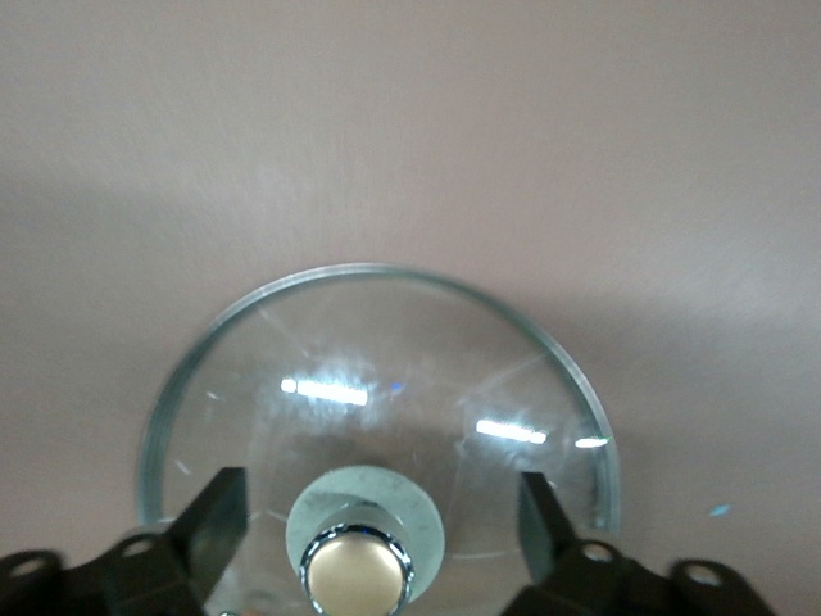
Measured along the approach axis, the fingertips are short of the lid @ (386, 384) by 8.2 cm.
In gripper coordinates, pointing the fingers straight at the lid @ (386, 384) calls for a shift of 0.3 cm left and 2.1 cm up.
